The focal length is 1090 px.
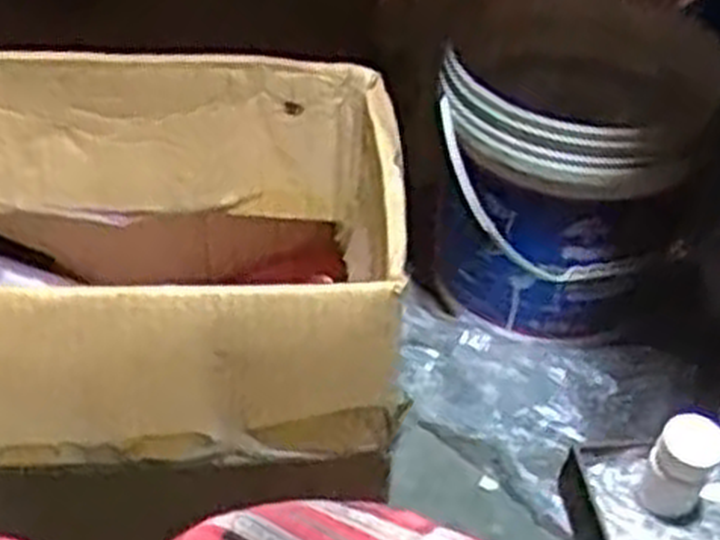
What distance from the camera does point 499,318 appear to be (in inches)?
43.13

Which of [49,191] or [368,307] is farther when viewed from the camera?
[49,191]

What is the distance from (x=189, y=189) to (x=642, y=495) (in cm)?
44.4

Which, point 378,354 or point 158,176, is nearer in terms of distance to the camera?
point 378,354

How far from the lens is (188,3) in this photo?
119.8cm

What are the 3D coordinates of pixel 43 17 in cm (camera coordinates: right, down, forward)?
(-34.9, -27.5, 124.6)

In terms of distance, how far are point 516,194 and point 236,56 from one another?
28.2cm

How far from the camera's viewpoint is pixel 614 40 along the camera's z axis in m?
1.047

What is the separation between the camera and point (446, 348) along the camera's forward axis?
1.056 m

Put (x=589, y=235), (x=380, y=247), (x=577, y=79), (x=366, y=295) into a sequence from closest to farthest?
(x=366, y=295)
(x=380, y=247)
(x=589, y=235)
(x=577, y=79)

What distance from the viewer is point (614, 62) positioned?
104.8 cm

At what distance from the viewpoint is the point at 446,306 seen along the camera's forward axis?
113.3cm

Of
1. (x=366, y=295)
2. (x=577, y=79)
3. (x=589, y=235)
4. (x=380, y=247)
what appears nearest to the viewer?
(x=366, y=295)

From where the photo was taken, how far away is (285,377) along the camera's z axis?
2.149 feet

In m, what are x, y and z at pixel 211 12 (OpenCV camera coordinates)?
(-0.157, -0.268, 1.193)

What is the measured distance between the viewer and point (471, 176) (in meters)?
0.999

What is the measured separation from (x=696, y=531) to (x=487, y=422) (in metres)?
0.364

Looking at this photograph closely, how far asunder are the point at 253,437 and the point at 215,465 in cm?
3.0

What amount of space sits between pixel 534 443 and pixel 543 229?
19.3 cm

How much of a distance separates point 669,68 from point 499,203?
206 mm

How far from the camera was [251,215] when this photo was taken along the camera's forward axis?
0.877 m

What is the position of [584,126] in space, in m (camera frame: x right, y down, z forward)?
(0.181, -0.114, 0.889)

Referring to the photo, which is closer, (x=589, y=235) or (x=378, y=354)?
(x=378, y=354)
